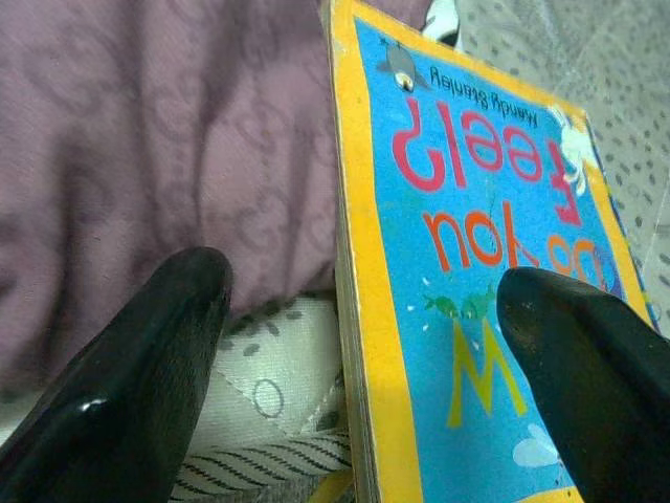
### Quick one: pixel (282, 299) nearer the lens than pixel (170, 292)? Yes or no?
No

### Estimate depth: pixel (193, 283). Use centimetres.
8.1 cm

### need distance pixel (336, 412) to pixel (232, 441)
Use centimetres.
3.0 cm

### What distance is there between pixel (423, 294) and pixel (282, 299)? Use centimetres.
4.3 cm

